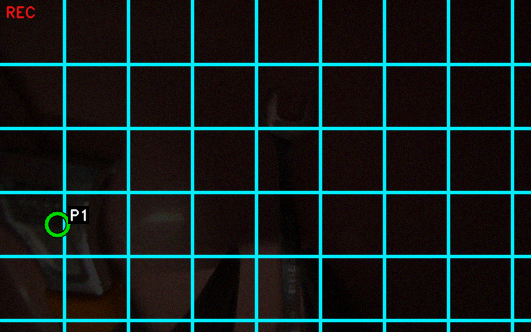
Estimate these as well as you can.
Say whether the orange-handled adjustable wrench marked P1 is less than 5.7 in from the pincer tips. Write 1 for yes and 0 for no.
1
